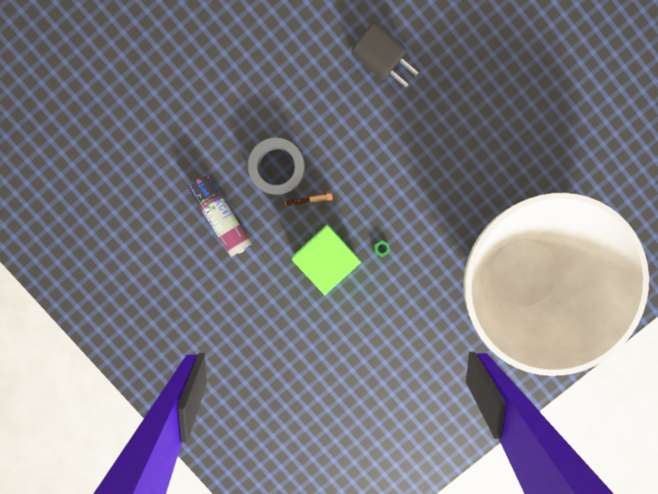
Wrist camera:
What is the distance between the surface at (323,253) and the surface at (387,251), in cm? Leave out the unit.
6.5
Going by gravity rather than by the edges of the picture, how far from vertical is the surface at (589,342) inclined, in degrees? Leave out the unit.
21
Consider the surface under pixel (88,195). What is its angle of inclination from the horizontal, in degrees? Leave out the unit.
0
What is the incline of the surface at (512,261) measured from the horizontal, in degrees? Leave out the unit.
0
